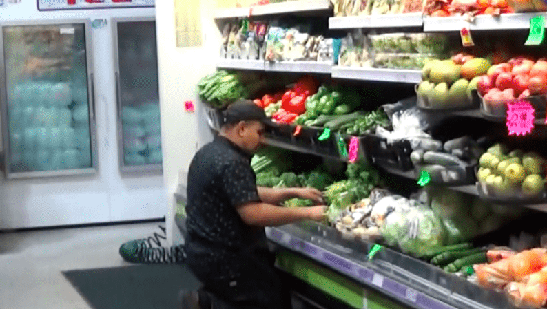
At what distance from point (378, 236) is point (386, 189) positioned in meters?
0.49

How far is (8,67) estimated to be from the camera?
10571mm

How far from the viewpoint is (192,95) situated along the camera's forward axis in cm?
879

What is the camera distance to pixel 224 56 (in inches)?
335

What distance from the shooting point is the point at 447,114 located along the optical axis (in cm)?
498

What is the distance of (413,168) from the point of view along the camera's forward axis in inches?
208

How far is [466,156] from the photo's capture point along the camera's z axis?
488 centimetres

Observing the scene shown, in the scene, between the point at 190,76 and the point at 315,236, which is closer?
the point at 315,236

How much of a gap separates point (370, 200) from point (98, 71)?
208 inches

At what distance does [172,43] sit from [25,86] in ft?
8.17

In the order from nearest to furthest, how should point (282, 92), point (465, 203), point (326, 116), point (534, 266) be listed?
point (534, 266)
point (465, 203)
point (326, 116)
point (282, 92)

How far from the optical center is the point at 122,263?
8922 mm

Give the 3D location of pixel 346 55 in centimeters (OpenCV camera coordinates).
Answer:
(39, -53, 611)

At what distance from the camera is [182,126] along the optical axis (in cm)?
885

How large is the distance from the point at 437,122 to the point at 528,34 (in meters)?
0.58

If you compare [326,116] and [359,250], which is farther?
[326,116]

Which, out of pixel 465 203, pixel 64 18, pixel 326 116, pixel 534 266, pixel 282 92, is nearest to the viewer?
pixel 534 266

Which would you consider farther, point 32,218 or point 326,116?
point 32,218

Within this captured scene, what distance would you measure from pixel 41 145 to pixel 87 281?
2.70 metres

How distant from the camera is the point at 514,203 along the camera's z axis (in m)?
4.46

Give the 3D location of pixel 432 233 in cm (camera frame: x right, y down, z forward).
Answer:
(72, 36, 513)

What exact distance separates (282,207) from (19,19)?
5098 millimetres

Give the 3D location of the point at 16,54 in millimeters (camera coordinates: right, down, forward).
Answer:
(-2373, -924, 10585)
